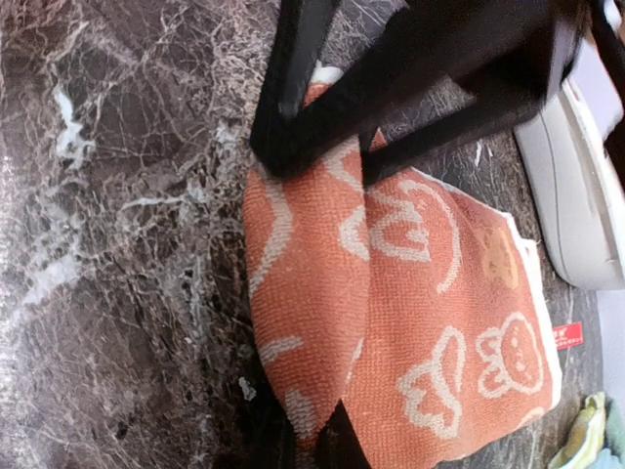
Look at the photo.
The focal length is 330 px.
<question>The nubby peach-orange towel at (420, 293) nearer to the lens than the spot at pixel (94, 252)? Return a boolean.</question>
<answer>false</answer>
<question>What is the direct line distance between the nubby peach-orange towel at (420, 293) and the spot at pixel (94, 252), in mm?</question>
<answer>That's roughly 110 millimeters.</answer>
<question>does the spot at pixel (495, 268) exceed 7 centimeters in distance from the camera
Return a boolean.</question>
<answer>true</answer>
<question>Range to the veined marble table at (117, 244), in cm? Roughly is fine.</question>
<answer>Roughly 9 centimeters.</answer>
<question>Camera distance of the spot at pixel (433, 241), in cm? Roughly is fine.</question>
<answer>Around 14 centimeters.</answer>
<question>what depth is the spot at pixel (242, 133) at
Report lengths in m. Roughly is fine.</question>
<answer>Roughly 0.12 meters.</answer>
